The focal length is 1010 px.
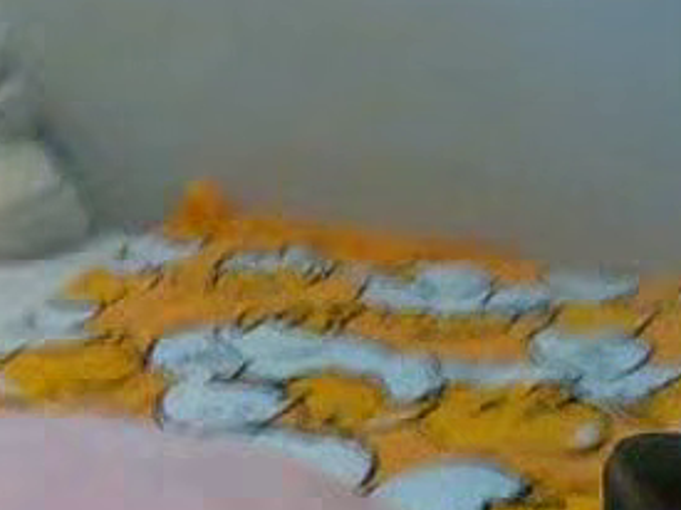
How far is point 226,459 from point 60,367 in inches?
19.34

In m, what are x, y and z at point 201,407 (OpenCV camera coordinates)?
(-0.104, 0.115, 0.746)

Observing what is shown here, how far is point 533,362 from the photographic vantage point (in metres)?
0.903

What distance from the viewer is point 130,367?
0.820 metres

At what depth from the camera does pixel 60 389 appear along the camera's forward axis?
2.499 ft

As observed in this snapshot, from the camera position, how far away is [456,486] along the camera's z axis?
2.103 feet

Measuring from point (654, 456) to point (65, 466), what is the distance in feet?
0.824

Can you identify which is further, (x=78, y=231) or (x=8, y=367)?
(x=78, y=231)

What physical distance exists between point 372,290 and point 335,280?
4.6 centimetres

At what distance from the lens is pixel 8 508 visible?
0.277m

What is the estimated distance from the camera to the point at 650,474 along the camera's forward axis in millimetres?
100

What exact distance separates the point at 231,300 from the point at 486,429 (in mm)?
353

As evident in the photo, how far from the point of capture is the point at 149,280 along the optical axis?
1.065 metres

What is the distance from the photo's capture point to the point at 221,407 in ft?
2.457

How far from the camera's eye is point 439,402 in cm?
80.0

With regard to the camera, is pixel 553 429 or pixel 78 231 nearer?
pixel 553 429

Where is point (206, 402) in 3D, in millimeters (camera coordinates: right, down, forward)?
(-102, 113, 758)

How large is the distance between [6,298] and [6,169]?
230 millimetres

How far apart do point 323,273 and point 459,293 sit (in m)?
0.151

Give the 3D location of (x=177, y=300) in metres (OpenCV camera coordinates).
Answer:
(-0.165, 0.047, 1.004)
